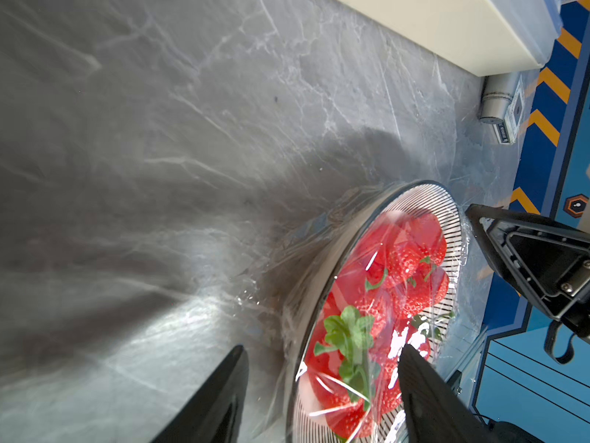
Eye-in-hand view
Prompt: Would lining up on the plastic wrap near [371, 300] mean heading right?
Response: yep

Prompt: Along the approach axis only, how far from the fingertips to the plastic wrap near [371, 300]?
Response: Around 3.9 centimeters to go.

